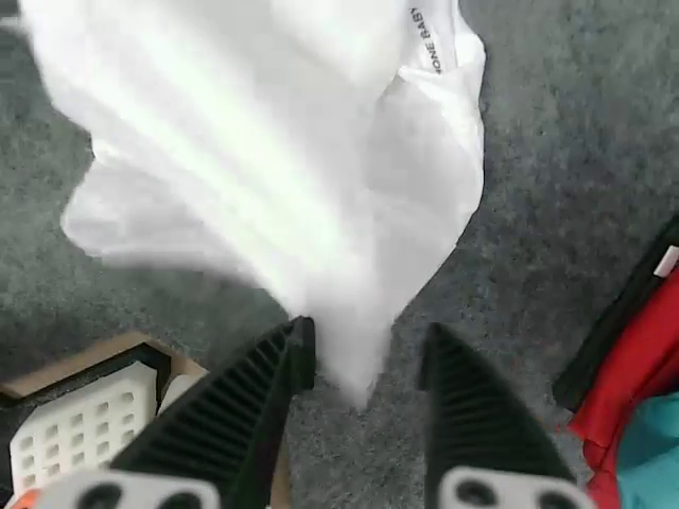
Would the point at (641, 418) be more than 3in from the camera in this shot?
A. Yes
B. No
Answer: A
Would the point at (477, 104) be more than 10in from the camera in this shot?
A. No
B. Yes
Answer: A
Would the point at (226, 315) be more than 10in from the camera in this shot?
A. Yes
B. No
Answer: B
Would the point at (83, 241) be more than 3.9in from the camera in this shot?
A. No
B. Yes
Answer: B
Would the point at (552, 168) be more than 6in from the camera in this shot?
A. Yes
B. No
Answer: A
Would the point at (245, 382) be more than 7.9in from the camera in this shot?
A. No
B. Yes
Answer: A
